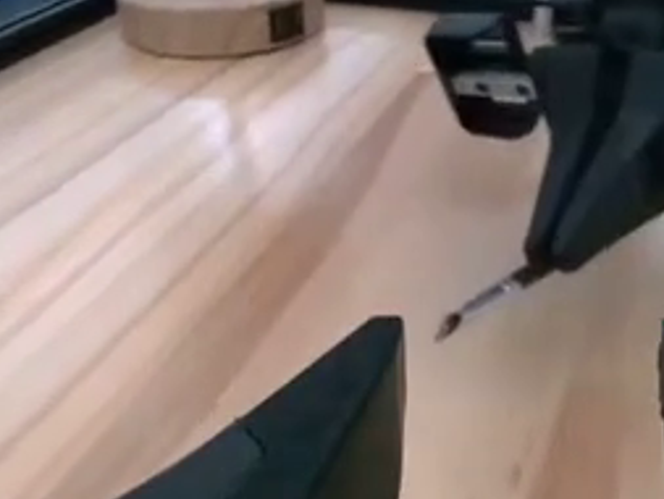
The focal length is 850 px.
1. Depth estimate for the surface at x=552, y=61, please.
roughly 29.2 cm
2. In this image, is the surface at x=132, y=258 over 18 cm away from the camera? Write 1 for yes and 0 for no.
1
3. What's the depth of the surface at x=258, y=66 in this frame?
roughly 54.1 cm
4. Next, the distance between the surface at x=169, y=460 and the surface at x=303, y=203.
roughly 15.7 cm
